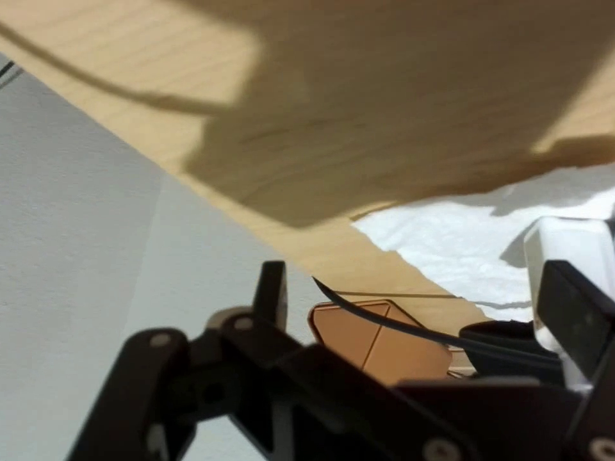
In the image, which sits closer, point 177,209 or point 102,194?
point 102,194

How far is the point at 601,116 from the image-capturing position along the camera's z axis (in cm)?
14.8

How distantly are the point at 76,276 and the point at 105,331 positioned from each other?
0.146 meters

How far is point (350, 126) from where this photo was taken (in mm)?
166

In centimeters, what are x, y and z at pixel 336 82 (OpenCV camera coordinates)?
(0.9, -4.6, 14.7)

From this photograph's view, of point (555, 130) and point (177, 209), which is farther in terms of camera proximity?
point (177, 209)

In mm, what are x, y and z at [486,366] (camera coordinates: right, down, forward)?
(161, 122, 415)

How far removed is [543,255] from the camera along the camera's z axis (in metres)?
0.204

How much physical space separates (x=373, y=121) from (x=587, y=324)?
91mm

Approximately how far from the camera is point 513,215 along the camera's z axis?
207mm

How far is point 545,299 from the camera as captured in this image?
154mm

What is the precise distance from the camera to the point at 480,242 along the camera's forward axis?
9.33 inches

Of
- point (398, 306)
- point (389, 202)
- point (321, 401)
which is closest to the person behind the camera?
point (321, 401)

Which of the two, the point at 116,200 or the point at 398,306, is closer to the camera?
the point at 398,306

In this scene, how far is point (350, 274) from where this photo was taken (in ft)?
0.992

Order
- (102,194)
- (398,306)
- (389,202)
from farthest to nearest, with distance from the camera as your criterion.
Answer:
(102,194) > (398,306) > (389,202)

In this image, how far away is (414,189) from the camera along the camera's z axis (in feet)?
0.656

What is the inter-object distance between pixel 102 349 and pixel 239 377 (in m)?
1.075

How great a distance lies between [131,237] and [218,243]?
0.237m

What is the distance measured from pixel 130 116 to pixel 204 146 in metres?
0.028

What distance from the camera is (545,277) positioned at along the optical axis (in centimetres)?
15.4

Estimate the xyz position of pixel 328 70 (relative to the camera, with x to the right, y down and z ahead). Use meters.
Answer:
(0.007, -0.049, 0.143)

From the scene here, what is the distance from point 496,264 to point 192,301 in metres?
0.892
